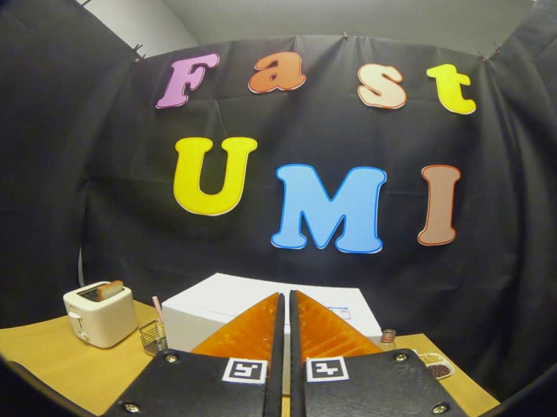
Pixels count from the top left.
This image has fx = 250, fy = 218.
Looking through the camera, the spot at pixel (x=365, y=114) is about 72.6 centimeters away.
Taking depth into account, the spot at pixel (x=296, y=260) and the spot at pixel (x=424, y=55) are 106.0 centimeters apart.
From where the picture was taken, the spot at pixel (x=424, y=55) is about 71.4 centimeters away.
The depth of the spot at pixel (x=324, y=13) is 147.6 centimeters.
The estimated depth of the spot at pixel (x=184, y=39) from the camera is 176.0 centimeters.
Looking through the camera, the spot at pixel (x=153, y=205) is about 81.7 centimeters away.
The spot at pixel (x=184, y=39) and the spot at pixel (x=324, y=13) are 136.7 centimeters apart.
